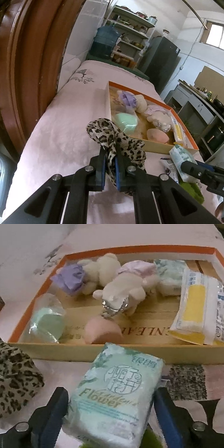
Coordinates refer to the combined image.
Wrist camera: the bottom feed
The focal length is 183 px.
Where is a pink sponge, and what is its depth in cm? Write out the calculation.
Location: (101, 331)
Edges: (84, 329), (121, 329)
Size in pixels = 121 - 84 = 37 px
Physical size ~ 3.7 cm
Depth = focal length * physical size / size in pixels = 183 * 3.7 / 37 = 18.3 cm
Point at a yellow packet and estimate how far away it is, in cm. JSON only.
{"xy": [200, 301], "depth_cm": 18.6}
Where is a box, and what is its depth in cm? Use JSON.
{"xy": [214, 355], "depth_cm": 15.5}
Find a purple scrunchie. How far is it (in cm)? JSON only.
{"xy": [70, 279], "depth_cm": 24.6}
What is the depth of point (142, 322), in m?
0.218
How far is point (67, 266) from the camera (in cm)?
25.9
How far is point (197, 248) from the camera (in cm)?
27.3
